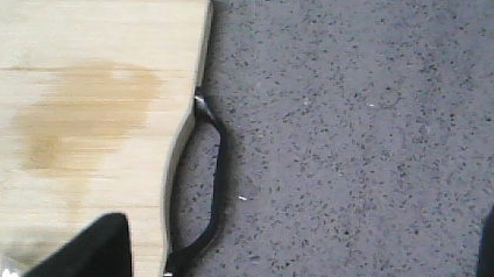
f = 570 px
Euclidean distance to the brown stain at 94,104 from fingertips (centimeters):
23
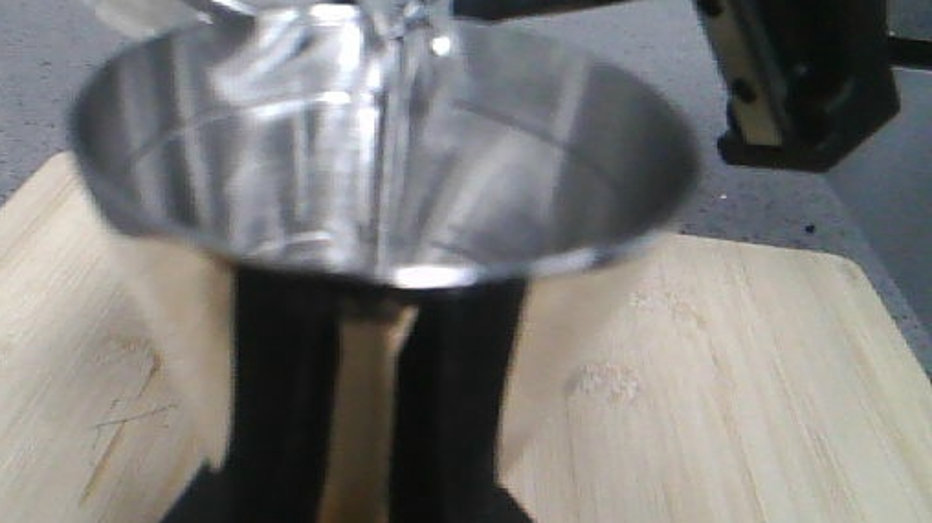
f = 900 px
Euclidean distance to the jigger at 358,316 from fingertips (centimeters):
7
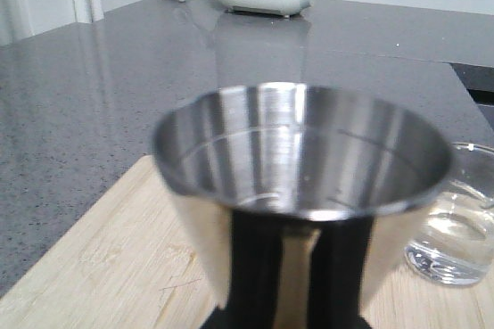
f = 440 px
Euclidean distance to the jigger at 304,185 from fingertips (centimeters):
4
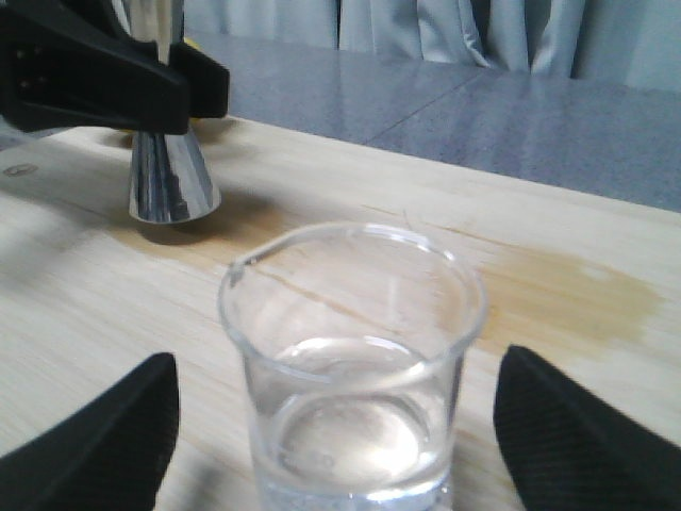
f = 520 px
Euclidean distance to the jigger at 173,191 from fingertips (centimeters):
13
